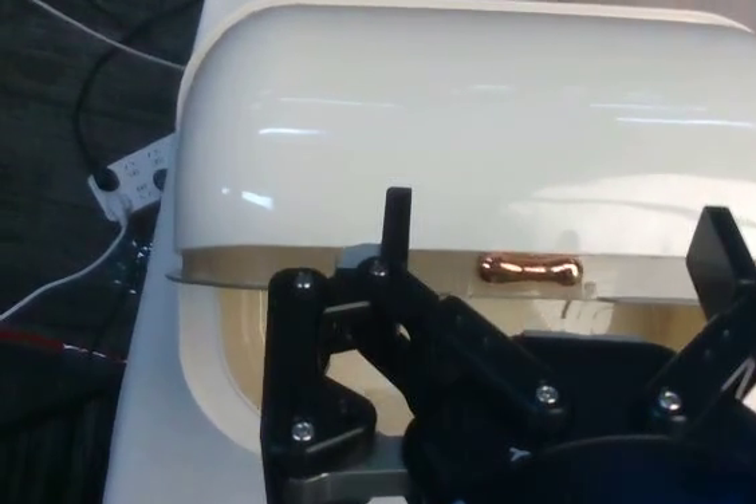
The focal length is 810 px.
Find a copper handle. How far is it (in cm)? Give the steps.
Location: (531, 268)
Endpoints: (477, 266), (582, 271)
Apparent span = sqrt((582 - 477)^2 + (271 - 266)^2) = 105 px
Physical span ≈ 4.4 cm
Distance from the camera = focal length * physical span / apparent span = 810 * 4.4 / 105 = 33.9 cm
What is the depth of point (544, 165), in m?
0.35
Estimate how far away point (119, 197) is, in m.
1.38
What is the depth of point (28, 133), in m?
1.39
